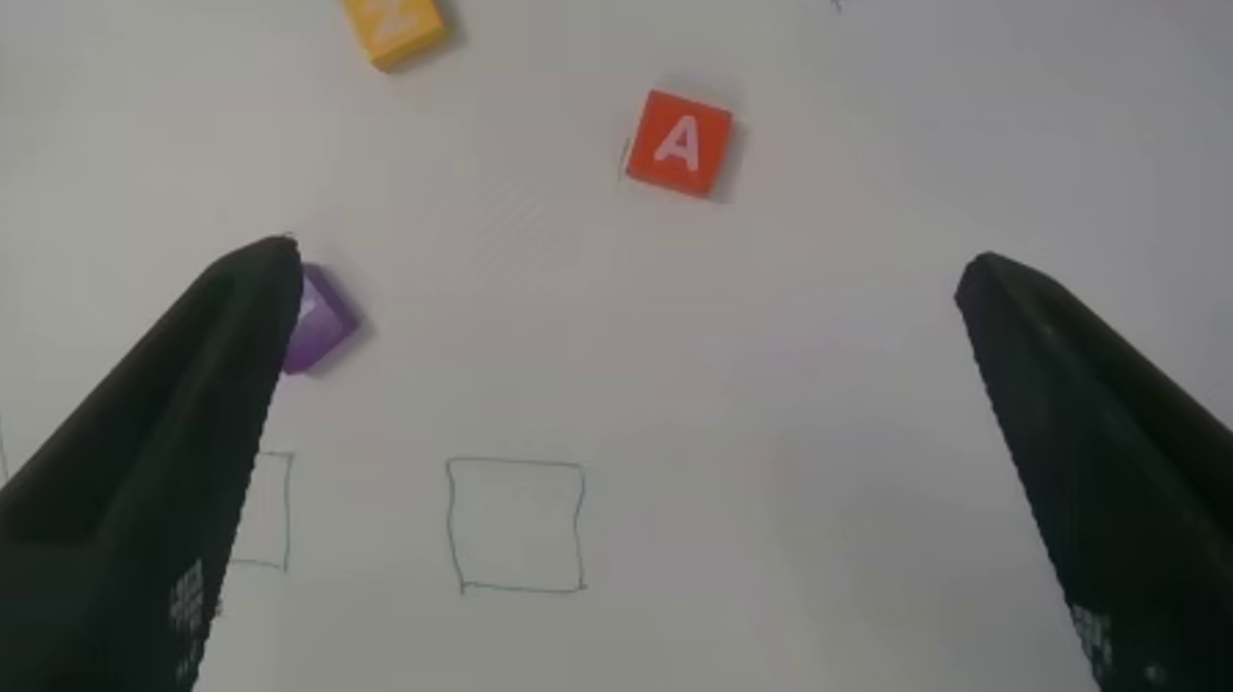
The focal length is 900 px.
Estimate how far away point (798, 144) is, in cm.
32.1
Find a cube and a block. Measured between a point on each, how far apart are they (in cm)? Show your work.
Cube: pixel (685, 128), depth ≈ 30.8 cm
Block: pixel (390, 4), depth ≈ 31.5 cm
Offset across the image ≈ 11.3 cm
Depth offset = 31.5 - 30.8 = 0.7 cm
Total distance = √(offset across the image² + depth offset²) = √(11.3² + 0.7²) = 11.3 cm
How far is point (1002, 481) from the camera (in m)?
0.32
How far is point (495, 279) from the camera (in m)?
0.33
